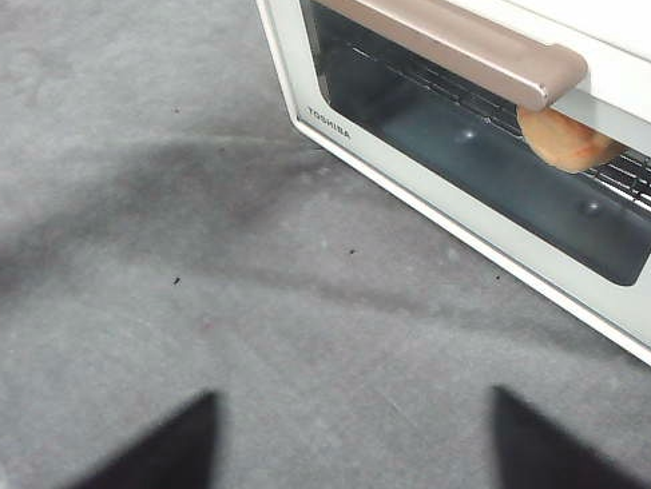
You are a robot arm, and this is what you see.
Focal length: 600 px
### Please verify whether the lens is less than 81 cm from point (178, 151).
yes

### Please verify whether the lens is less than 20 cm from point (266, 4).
no

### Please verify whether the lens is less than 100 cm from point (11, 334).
yes

